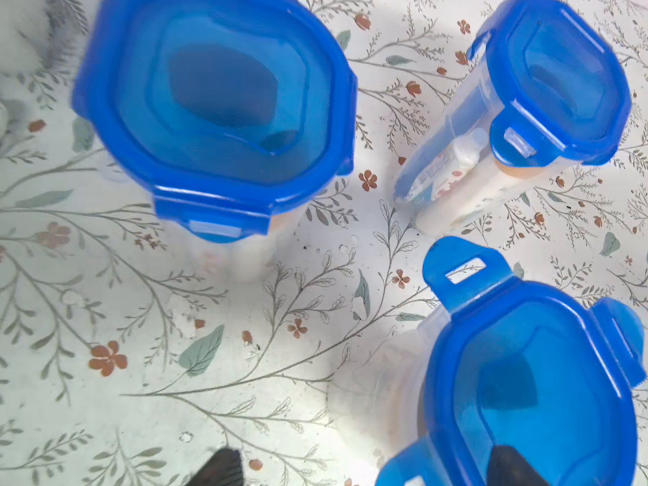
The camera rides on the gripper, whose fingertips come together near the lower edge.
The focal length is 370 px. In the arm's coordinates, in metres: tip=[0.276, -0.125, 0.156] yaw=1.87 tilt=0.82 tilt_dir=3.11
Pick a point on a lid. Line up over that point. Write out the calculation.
Lid: pixel (179, 47)
Going straight down, the gripper lands at: (295, 414)
Gap right in the image ≈ -0.064 m
Gap up in the image ≈ 0.121 m
Image right, in the arm's axes = (cos(yaw), sin(yaw)) = (cos(1.87), sin(1.87)) = (-0.295, 0.956)
Image up, in the arm's axes = (-sin(yaw), cos(yaw)) = (-0.956, -0.295)
Move = gap right · image right + gap up · image up = -0.064 · (-0.295, 0.956) + 0.121 · (-0.956, -0.295) = (-0.097, -0.097) m
Goal = tip + move = (0.276, -0.125) + (-0.097, -0.097) = (0.179, -0.222) m
Length of the move = √((-0.097)² + (-0.097)²) = 0.137 m
Lined up before the move (within 0.02 m)? 0.137 ≥ 0.02, so no
